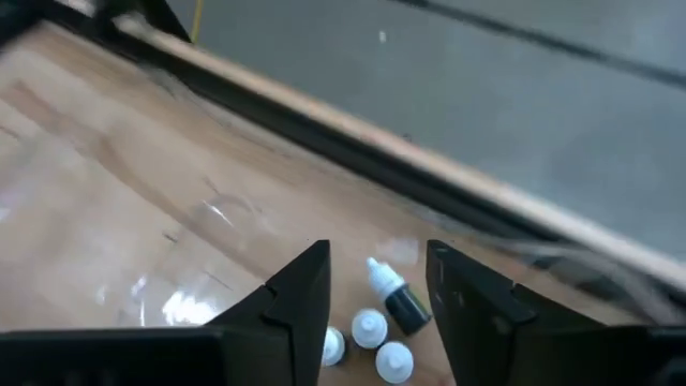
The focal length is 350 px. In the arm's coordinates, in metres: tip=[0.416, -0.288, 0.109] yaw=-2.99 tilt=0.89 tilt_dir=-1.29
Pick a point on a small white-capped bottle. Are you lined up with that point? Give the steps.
Small white-capped bottle: pixel (393, 358)
Going straight down, the gripper lands at: (395, 313)
Gap right in the picture ≈ -0.002 m
Gap up in the picture ≈ -0.025 m
Picture right, in the arm's axes = (cos(yaw), sin(yaw)) = (cos(-2.99), sin(-2.99)) = (-0.989, -0.151)
Picture up, in the arm's axes = (-sin(yaw), cos(yaw)) = (0.151, -0.989)
Move = gap right × picture right + gap up × picture up = -0.002 × (-0.989, -0.151) + (-0.025) × (0.151, -0.989) = (-0.002, 0.025) m
New position = tip + move = (0.416, -0.288) + (-0.002, 0.025) = (0.414, -0.263) m
Length of the move = √((-0.002)² + 0.025²) = 0.025 m
Lined up (within 0.02 m)? 0.025 ≥ 0.02, so no
